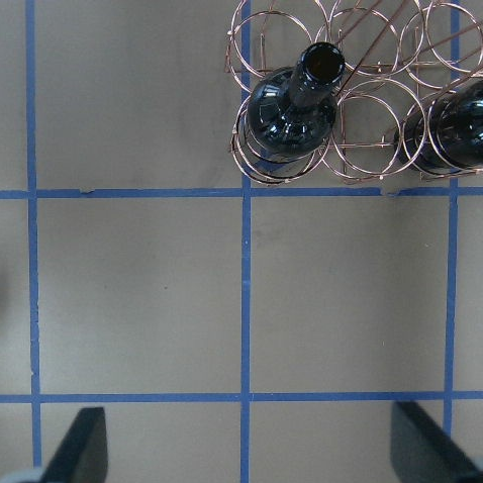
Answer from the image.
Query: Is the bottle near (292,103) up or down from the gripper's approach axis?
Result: Up
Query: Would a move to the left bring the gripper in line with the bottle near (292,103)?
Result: No
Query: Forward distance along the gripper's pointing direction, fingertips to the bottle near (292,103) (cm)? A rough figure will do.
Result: 19 cm
